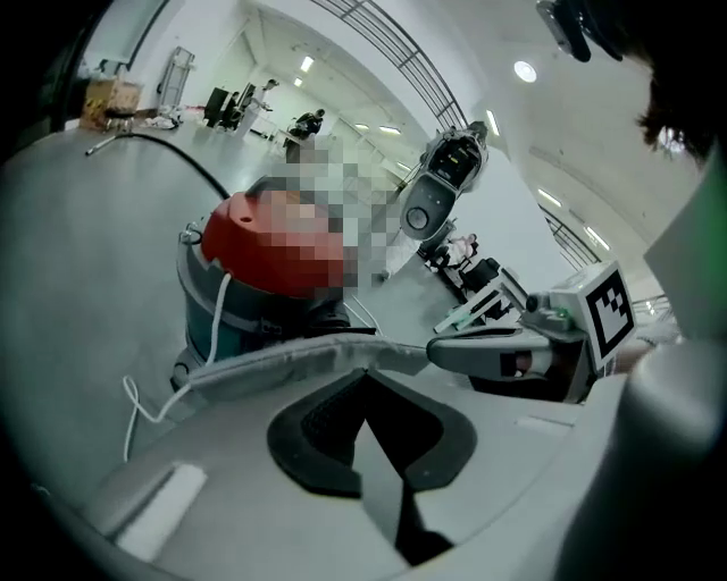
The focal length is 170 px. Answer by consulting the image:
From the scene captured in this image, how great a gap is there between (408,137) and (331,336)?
5910 millimetres

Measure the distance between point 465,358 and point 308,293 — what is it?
180 millimetres

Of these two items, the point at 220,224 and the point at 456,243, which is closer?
the point at 220,224

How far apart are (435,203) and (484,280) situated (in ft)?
9.782

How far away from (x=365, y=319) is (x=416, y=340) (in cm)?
45.0

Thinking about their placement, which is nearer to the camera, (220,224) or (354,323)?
(220,224)

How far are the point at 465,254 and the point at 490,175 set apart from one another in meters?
2.444

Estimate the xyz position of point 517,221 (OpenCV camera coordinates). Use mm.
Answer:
(3517, -1522, 2988)

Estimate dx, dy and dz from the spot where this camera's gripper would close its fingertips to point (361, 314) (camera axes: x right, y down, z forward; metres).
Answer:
(-0.015, 0.093, 0.824)

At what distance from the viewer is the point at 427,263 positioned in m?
3.611

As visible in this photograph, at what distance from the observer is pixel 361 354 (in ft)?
0.602

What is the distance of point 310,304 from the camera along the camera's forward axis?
0.208 metres

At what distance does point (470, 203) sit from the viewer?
3700 millimetres

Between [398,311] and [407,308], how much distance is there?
0.192 m

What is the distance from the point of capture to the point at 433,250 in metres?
3.835

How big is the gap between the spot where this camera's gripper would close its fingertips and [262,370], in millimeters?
96

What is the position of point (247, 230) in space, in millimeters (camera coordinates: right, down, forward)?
(-115, -57, 147)

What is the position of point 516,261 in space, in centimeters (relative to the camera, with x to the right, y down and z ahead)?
(334.2, -58.7, 299.5)

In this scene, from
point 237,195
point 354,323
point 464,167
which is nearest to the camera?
point 237,195

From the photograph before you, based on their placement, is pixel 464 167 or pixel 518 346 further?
pixel 464 167

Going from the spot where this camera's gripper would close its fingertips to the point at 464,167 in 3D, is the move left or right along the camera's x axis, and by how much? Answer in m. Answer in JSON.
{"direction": "right", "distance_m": 0.727}

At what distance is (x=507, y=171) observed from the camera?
3.094 meters

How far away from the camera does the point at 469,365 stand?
0.122 m

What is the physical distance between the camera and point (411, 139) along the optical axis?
3.862 meters

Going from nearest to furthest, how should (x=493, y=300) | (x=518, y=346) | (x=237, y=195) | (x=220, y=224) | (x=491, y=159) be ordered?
(x=518, y=346) → (x=220, y=224) → (x=237, y=195) → (x=493, y=300) → (x=491, y=159)

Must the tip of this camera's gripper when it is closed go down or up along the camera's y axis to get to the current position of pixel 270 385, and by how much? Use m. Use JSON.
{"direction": "down", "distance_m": 0.036}

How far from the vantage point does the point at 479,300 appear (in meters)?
1.214
